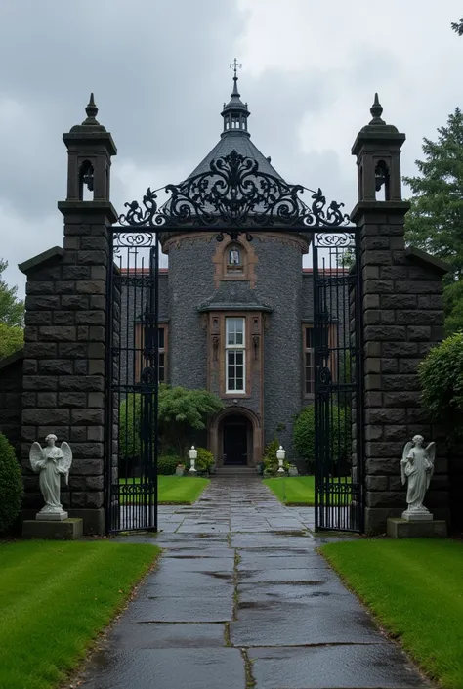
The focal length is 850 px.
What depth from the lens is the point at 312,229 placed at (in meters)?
12.5

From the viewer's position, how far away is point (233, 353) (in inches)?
1521

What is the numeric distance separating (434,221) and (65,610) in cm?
3056

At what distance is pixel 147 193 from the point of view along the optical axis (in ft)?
41.2

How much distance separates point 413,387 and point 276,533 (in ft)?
10.2

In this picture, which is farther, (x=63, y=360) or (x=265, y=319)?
(x=265, y=319)

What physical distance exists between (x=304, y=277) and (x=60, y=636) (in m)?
36.0

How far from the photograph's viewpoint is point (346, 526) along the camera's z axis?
13.0 m

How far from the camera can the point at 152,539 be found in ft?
38.6

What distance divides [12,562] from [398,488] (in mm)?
5423

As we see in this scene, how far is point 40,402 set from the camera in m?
11.9

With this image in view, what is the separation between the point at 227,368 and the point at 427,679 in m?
33.7

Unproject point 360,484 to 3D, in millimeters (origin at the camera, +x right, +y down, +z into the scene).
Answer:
(1867, 2015, 12195)

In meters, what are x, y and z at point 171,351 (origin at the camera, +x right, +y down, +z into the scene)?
(-2.82, 0.32, 39.66)

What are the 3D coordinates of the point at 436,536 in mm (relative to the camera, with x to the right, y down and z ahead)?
(2742, 2565, 11328)

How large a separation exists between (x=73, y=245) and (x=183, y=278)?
88.9 ft

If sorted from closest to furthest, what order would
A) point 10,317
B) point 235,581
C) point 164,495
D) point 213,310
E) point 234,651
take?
point 234,651
point 235,581
point 164,495
point 213,310
point 10,317

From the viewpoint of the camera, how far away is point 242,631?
610cm

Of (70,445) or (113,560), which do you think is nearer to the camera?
(113,560)

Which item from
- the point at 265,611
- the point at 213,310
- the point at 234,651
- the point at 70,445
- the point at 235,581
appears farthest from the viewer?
the point at 213,310

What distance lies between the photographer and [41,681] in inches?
183

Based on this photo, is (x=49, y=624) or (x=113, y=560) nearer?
(x=49, y=624)

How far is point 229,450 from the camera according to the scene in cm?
3934
